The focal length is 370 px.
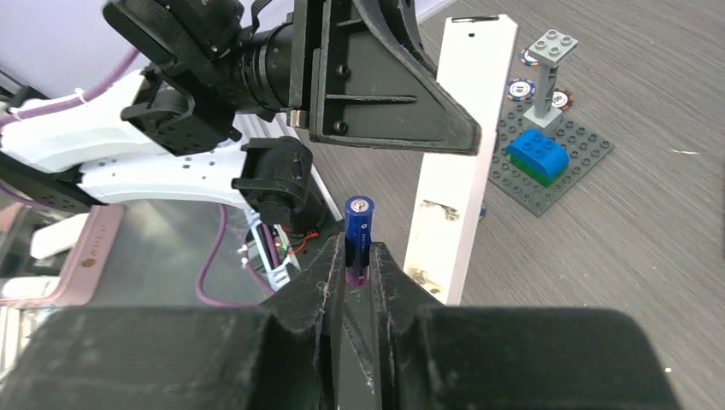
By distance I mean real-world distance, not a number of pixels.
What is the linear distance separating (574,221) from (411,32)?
308 millimetres

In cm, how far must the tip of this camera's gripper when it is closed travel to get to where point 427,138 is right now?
6.8

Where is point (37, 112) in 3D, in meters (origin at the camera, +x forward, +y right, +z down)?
(0.347, -0.311, -0.089)

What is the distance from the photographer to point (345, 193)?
52.7 cm

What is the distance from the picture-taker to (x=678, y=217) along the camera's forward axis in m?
0.385

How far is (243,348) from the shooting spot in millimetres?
35

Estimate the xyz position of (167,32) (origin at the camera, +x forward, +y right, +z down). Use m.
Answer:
(0.219, -0.118, -0.104)

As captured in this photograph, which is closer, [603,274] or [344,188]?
[603,274]

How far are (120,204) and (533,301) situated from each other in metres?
0.668

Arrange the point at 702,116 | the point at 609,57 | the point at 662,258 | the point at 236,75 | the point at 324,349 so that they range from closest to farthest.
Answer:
1. the point at 324,349
2. the point at 236,75
3. the point at 662,258
4. the point at 702,116
5. the point at 609,57

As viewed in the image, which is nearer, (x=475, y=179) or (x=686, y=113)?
(x=475, y=179)

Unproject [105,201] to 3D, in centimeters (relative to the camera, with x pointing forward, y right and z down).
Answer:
(44.7, -31.6, -0.6)

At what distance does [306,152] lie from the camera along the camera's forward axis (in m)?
0.416

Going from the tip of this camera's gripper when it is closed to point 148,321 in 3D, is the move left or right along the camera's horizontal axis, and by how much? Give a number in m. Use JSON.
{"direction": "left", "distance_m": 0.016}

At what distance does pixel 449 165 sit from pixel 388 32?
0.074m

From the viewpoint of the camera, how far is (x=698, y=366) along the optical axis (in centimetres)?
32.7

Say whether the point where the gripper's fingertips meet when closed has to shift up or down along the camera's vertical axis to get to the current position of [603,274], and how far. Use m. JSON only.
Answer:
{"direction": "down", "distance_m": 0.055}

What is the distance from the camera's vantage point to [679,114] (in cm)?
43.4

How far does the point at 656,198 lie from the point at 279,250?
45.6 cm

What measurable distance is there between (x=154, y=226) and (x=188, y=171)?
0.886 ft

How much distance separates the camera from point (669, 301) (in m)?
0.354

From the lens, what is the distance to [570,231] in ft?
1.349

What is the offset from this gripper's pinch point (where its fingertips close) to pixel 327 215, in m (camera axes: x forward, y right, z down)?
(0.358, -0.048, -0.004)

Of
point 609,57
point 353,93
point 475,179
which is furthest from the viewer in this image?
point 609,57

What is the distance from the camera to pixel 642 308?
1.173 ft

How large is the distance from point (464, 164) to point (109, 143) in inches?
12.81

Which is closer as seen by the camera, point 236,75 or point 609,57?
point 236,75
